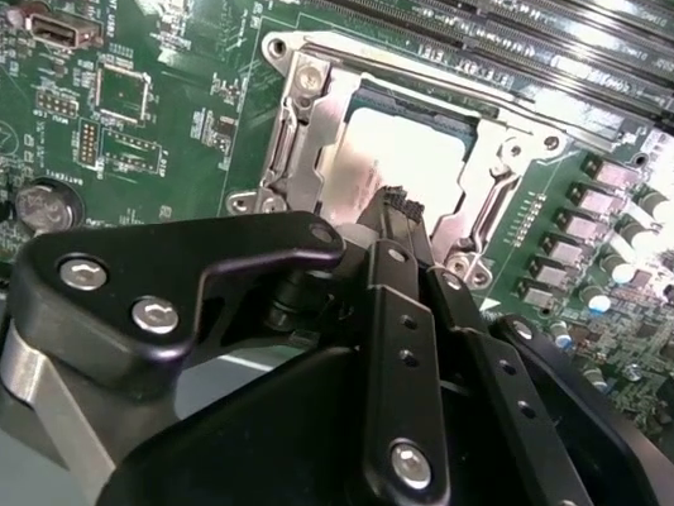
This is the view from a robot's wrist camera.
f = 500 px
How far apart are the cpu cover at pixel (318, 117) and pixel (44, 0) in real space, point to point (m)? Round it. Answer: 0.09 m
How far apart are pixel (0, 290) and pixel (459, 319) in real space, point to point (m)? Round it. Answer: 0.18 m
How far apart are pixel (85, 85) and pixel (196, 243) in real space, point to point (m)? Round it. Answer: 0.11 m
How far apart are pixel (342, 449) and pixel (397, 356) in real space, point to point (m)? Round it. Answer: 0.02 m
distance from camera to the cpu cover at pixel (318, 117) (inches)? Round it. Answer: 6 in
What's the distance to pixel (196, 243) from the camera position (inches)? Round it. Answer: 4 in
